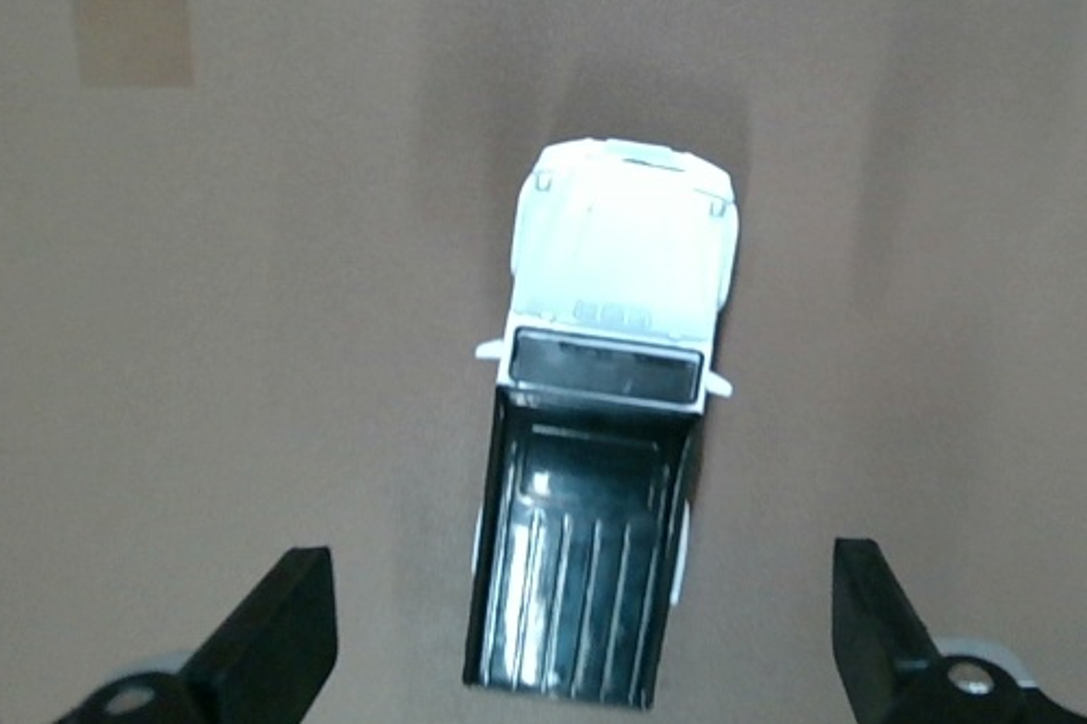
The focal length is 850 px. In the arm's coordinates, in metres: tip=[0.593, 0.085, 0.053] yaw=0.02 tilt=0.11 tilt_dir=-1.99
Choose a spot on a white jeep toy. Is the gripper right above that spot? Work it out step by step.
White jeep toy: at (614, 429)
Spot straight below the gripper: (596, 521)
Error right in the image ≈ 0.003 m
Error up in the image ≈ 0.020 m
Image right, in the arm's axes = (cos(yaw), sin(yaw)) = (cos(0.02), sin(0.02)) = (1.000, 0.020)
Image up, in the arm's axes = (-sin(yaw), cos(yaw)) = (-0.020, 1.000)
Move = error right * image right + error up * image up = 0.003 * (1.000, 0.020) + 0.020 * (-0.020, 1.000) = (0.003, 0.020) m
New position = tip + move = (0.593, 0.085) + (0.003, 0.020) = (0.596, 0.105) m
Distance to move = sqrt(0.003^2 + 0.020^2) = 0.02022 m
Lined up (within 0.02 m)? 0.02022 >= 0.02, so no
